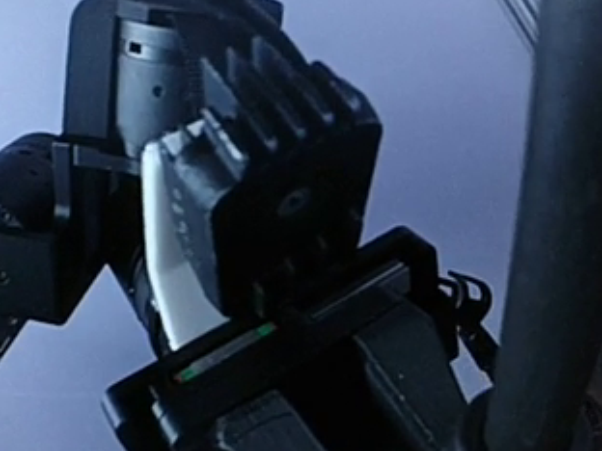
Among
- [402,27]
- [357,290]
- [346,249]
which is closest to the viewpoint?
[346,249]

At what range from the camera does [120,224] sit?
23.7 cm

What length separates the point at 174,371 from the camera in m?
0.161

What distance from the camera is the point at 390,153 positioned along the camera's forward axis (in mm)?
705

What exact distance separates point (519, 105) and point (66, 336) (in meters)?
0.580

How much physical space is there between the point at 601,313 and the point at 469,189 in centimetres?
70.9

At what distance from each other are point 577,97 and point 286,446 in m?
0.115

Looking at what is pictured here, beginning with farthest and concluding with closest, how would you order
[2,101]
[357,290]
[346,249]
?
[2,101] → [357,290] → [346,249]

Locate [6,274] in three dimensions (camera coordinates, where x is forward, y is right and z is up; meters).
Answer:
(0.219, -0.106, -0.018)

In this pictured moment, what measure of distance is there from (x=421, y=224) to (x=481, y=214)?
83 mm

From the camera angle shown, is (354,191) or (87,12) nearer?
(354,191)

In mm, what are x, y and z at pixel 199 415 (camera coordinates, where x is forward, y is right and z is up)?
(147, -24, -44)

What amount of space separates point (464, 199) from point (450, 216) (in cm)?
2.7

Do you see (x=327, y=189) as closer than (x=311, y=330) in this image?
Yes

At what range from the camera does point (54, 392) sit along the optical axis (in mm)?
615

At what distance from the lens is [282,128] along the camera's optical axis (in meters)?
0.103

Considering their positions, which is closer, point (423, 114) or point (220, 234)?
point (220, 234)

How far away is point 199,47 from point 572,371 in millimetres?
155

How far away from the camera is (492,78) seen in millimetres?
743

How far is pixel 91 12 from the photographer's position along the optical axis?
0.198 metres

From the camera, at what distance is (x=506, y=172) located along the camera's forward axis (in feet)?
2.502

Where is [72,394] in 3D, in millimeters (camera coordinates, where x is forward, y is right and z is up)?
(621, -233, -169)

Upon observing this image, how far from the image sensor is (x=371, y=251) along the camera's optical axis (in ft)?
0.605
